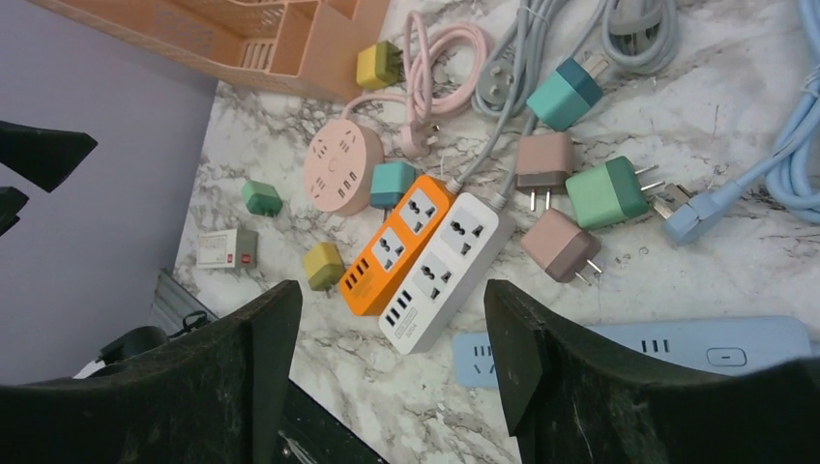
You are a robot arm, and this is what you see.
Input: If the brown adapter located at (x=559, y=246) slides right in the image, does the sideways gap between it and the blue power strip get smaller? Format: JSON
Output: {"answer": "yes"}
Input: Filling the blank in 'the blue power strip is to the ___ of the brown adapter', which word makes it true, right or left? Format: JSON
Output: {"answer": "right"}
